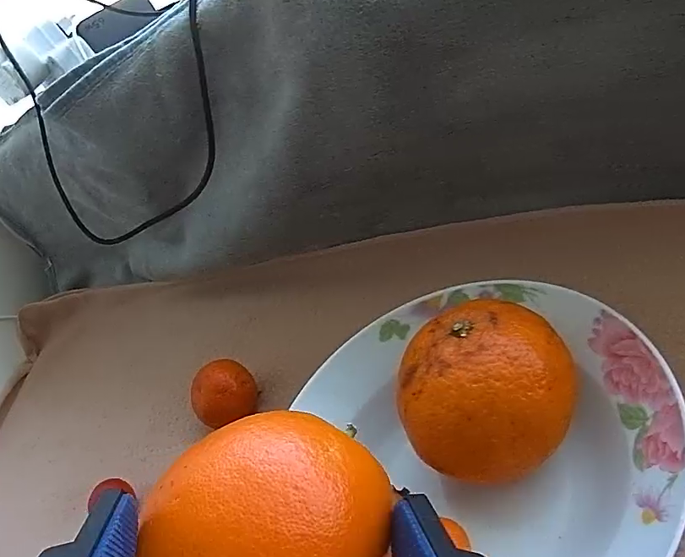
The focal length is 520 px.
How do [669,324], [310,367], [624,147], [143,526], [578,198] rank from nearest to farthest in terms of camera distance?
1. [143,526]
2. [669,324]
3. [624,147]
4. [578,198]
5. [310,367]

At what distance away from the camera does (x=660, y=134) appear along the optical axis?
8.45 inches

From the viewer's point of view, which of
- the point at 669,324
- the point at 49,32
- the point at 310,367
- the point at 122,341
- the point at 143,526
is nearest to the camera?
the point at 143,526

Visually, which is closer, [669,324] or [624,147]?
[669,324]

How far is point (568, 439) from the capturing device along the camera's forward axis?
190mm

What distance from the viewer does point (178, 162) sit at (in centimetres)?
32.4

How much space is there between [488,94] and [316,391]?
164 millimetres

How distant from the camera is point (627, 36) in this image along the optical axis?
7.27 inches

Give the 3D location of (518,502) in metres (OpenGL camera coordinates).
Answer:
(0.073, -0.085, -0.185)

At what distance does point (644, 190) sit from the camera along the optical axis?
244 millimetres

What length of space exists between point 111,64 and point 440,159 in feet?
0.662

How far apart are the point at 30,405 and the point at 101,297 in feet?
0.420

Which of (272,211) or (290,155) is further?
(272,211)

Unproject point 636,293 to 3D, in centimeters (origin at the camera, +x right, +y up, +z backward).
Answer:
(14.3, -0.1, -22.4)

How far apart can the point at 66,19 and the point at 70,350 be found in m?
0.314

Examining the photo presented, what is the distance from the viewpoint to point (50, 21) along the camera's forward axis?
340 millimetres

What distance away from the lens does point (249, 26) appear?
243 mm

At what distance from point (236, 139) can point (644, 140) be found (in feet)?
0.729

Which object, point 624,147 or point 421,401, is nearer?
point 421,401

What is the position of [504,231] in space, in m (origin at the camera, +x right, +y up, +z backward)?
(0.091, 0.029, -0.283)

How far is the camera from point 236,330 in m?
0.352

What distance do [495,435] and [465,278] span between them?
126mm

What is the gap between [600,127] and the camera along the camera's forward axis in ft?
0.736
